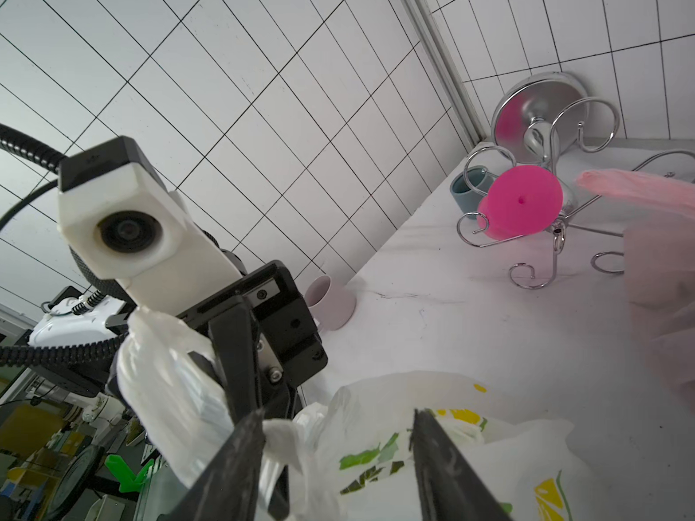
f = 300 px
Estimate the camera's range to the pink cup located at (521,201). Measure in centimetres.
36.2 cm

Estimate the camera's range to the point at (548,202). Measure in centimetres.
35.2 cm

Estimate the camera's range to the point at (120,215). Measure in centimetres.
11.1 cm

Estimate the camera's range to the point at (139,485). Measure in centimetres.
82.5 cm

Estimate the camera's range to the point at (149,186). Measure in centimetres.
11.3 cm

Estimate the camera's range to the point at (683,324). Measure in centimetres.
27.9 cm

